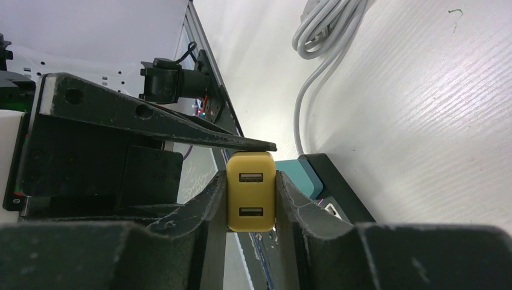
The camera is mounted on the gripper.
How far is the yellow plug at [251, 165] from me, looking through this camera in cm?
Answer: 13.3 centimeters
